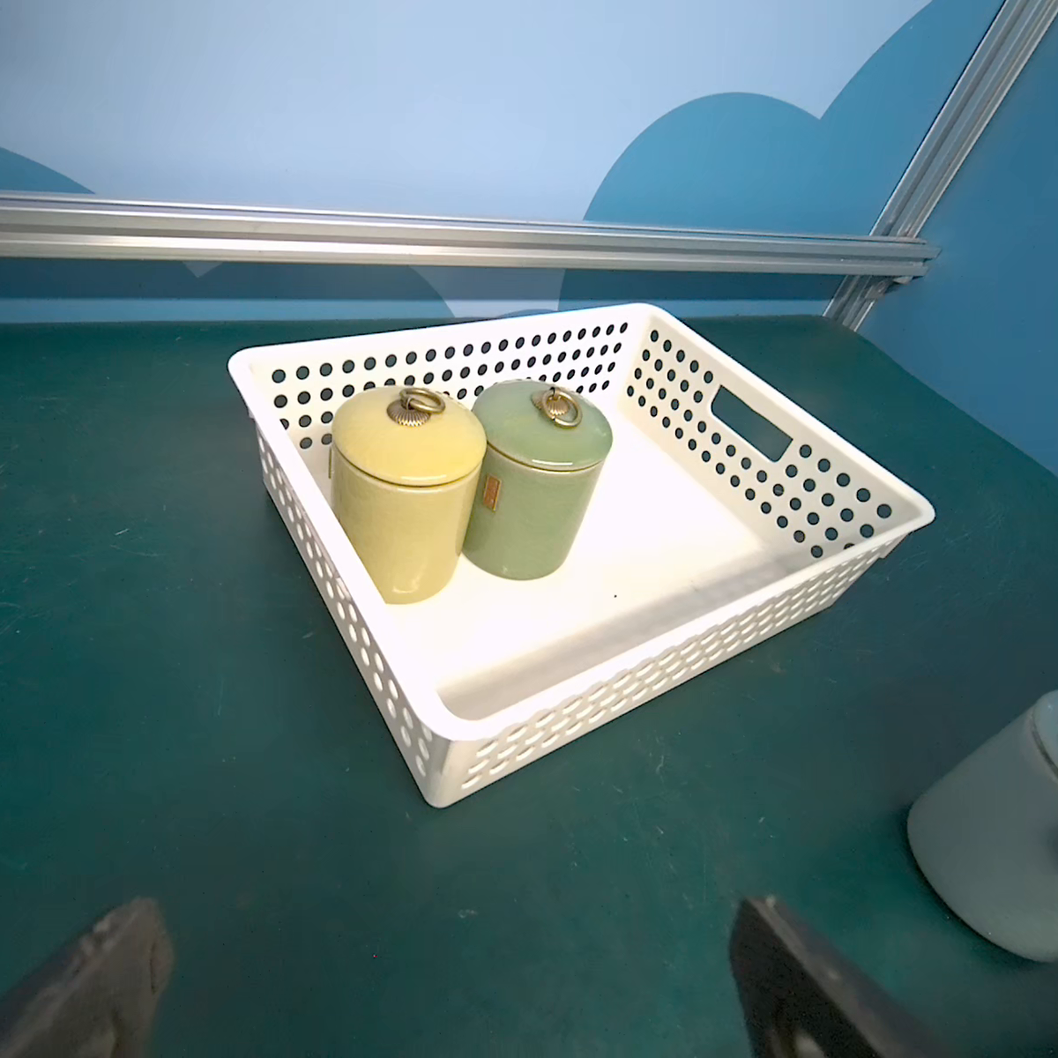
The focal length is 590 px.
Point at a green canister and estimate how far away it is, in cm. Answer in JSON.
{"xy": [547, 428], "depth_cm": 30.6}
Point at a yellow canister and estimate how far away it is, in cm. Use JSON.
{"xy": [406, 457], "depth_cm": 27.6}
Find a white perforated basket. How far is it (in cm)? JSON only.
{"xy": [500, 666], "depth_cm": 31.5}
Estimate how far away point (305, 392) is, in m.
0.383
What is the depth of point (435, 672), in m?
0.306
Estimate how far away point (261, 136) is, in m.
0.446
